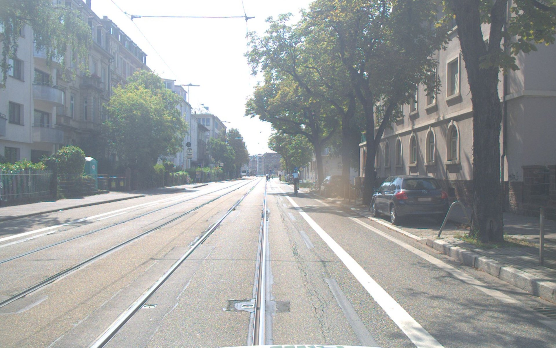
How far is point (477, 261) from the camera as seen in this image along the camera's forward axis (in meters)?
8.46

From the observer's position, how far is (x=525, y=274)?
6949 millimetres

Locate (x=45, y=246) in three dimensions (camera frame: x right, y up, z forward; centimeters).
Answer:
(-508, -152, 1000)

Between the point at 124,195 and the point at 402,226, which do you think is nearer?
the point at 402,226

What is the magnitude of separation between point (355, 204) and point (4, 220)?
50.5 feet

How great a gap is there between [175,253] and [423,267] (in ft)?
15.0

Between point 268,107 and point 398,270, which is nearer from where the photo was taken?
point 398,270

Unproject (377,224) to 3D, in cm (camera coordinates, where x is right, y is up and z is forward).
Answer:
(313, -167, 1542)

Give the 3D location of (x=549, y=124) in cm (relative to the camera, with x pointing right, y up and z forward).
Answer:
(931, 155, 1633)

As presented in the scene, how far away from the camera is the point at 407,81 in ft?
71.1

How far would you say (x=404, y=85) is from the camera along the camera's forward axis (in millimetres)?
21197

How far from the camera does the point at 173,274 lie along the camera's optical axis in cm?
728

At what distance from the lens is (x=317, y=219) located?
16.3 meters

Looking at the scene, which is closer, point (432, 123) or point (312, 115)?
point (432, 123)

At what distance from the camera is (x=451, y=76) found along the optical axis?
22514mm

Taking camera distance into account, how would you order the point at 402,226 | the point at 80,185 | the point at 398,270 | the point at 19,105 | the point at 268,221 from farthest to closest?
the point at 19,105
the point at 80,185
the point at 268,221
the point at 402,226
the point at 398,270

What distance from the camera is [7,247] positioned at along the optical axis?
9831 millimetres

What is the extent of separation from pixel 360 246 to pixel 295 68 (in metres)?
18.3

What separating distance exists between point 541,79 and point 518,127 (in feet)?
5.66

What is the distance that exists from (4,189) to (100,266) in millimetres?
15126

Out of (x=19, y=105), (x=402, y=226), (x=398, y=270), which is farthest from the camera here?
(x=19, y=105)

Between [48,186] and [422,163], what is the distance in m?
20.5

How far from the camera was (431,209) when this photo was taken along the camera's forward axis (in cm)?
1449
